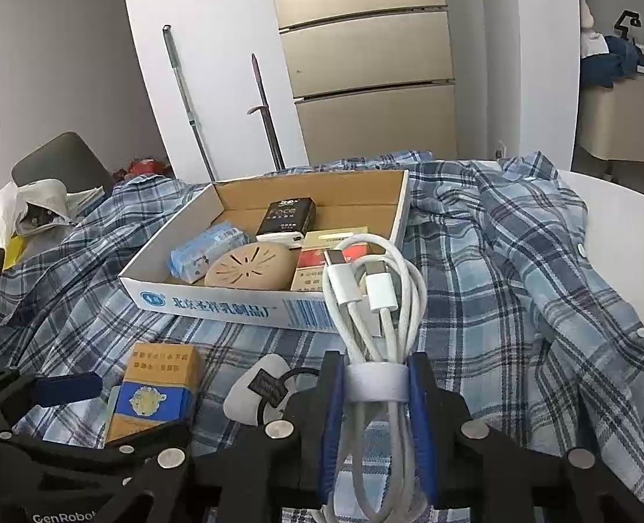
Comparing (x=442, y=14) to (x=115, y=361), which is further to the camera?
(x=442, y=14)

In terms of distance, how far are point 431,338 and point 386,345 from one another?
12.1 cm

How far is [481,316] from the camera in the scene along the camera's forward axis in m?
0.227

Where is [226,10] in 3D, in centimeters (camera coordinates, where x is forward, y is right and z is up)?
(132.6, -49.1, 116.6)

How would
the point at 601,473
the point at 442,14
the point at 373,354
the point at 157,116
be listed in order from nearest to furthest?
the point at 601,473, the point at 373,354, the point at 442,14, the point at 157,116

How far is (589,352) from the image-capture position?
0.457ft

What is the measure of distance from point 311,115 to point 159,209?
0.769 metres

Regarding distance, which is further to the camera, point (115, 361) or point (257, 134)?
point (257, 134)

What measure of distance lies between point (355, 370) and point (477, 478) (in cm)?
5.4

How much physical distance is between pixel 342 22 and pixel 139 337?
103.8cm

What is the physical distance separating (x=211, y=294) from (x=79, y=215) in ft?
1.573

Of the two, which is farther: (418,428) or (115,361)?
(115,361)

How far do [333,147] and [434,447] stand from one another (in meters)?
1.195

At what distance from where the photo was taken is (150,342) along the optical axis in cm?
27.4

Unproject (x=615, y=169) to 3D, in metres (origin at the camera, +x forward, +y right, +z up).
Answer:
(1.390, 1.550, 0.521)

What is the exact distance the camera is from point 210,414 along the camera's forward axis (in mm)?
213

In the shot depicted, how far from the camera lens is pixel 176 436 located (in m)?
0.161

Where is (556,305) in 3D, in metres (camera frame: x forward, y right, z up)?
(0.173, 0.134, -0.025)

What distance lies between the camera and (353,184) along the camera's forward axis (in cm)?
37.0

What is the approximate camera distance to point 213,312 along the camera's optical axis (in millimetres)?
274

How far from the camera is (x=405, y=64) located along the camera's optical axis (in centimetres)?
96.6

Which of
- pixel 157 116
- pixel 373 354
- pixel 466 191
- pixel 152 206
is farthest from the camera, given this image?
pixel 157 116

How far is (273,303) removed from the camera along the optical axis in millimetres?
242
